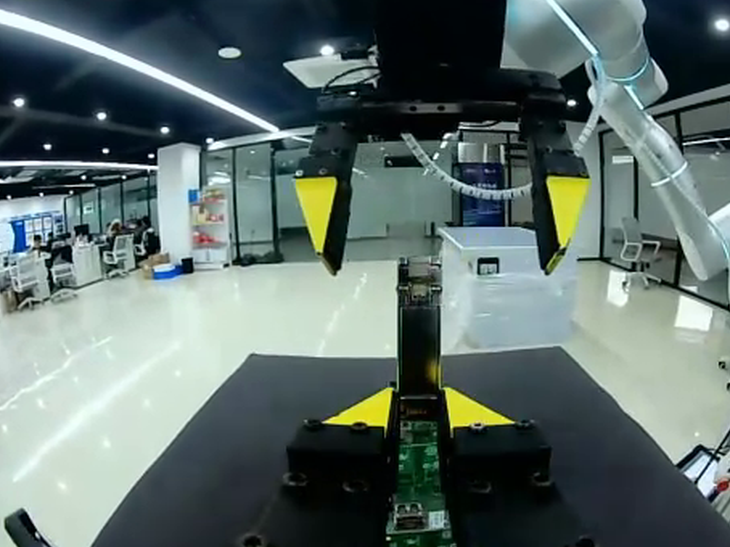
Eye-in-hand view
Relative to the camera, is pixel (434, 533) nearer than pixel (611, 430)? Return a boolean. True
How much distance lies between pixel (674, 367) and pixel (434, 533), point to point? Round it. 2.4 m.
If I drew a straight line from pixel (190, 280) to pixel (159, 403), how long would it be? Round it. 3.7 m.
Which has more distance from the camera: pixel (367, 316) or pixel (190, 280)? Pixel (190, 280).
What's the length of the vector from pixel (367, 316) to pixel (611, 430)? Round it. 2.9 m.
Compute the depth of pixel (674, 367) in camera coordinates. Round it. 1.5 m.
